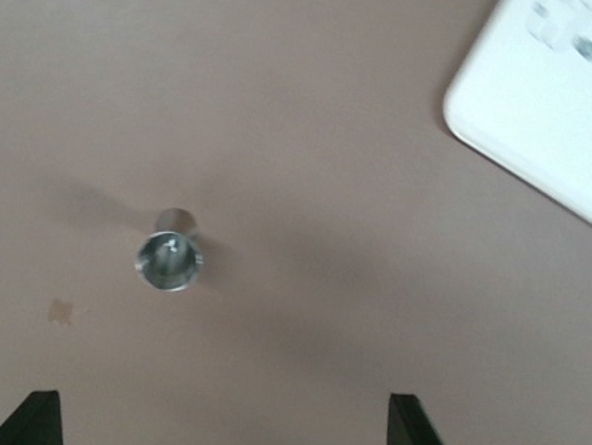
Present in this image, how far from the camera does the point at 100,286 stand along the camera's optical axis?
0.531 metres

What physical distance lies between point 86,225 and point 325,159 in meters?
0.238

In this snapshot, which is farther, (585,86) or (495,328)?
(495,328)

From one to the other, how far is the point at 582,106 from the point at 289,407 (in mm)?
431

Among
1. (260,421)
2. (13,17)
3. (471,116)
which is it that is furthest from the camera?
(260,421)

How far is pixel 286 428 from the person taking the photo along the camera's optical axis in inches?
23.54

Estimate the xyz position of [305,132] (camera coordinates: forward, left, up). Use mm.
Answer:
(533, -8, 86)

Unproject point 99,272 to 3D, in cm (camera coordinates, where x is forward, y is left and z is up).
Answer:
(52.8, 19.1, -4.9)

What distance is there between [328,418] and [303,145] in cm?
29.5

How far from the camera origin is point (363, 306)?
58.3 cm

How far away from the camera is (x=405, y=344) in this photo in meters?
0.601

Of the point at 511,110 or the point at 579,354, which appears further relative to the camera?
the point at 579,354

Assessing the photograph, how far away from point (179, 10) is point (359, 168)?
0.736 ft

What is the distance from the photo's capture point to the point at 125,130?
0.504 m

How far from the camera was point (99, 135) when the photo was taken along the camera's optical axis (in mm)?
501

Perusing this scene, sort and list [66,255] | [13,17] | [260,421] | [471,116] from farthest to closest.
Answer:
1. [260,421]
2. [471,116]
3. [66,255]
4. [13,17]

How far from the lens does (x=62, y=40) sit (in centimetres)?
47.7

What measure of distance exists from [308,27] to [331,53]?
0.032m

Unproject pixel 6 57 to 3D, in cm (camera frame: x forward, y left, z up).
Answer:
(47.2, 25.7, 14.6)

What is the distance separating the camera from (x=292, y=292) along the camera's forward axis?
22.29 inches

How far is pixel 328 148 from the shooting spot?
0.541m

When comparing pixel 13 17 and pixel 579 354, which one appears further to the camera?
pixel 579 354

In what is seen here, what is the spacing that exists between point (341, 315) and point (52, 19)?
15.55 inches
